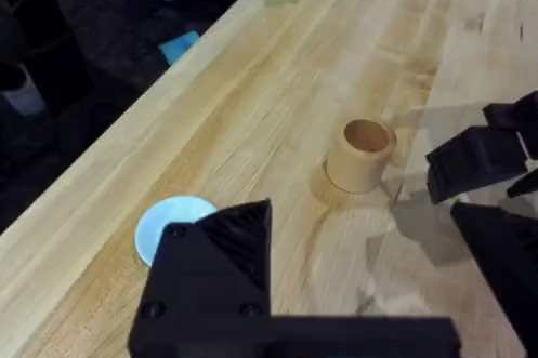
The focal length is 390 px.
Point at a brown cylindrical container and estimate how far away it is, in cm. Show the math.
Pixel: (365, 142)
Opposite edges: (345, 191), (373, 120)
Apparent span = √((373 - 345)² + (191 - 120)²) = 76 px
True span ≈ 7.6 cm
Depth = focal length × true span / apparent span = 390 × 7.6 / 76 = 39.0 cm
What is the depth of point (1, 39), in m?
1.961
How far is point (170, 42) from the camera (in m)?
1.786
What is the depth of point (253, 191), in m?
0.403
